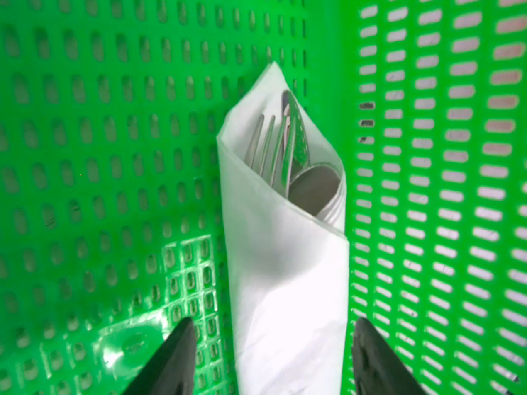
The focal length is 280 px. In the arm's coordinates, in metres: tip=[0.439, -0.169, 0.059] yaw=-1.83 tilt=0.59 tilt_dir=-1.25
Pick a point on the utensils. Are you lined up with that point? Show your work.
Utensils: at (286, 154)
Going straight down, the gripper lands at: (249, 305)
Error right in the picture ≈ 0.021 m
Error up in the picture ≈ 0.055 m
Picture right, in the arm's axes = (cos(yaw), sin(yaw)) = (cos(-1.83), sin(-1.83)) = (-0.256, -0.967)
Picture up, in the arm's axes = (-sin(yaw), cos(yaw)) = (0.967, -0.256)
Move = error right × picture right + error up × picture up = 0.021 × (-0.256, -0.967) + 0.055 × (0.967, -0.256) = (0.048, -0.034) m
Target = tip + move = (0.439, -0.169) + (0.048, -0.034) = (0.487, -0.203) m
Distance to move = √(0.048² + (-0.034)²) = 0.059 m
Lined up (within 0.02 m)? 0.059 ≥ 0.02, so no
